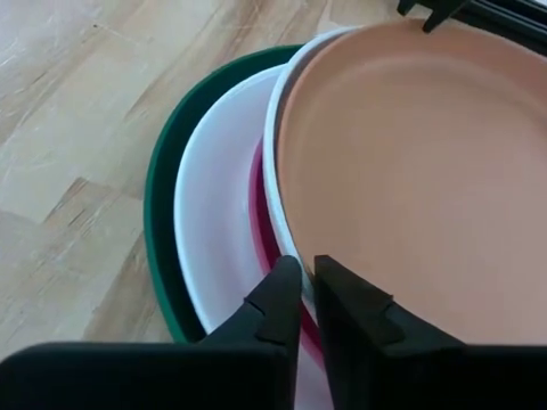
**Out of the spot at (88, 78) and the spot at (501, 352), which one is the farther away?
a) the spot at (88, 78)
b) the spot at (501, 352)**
a)

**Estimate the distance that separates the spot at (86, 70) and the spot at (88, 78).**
0.7 centimetres

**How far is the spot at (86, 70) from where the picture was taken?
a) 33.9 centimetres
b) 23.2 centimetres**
b)

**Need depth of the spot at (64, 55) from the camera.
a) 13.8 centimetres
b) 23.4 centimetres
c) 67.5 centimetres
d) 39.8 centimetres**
b)

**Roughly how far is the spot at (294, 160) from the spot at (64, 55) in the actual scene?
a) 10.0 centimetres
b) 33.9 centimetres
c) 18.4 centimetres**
c)

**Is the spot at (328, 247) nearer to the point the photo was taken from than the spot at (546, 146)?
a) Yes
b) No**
a)

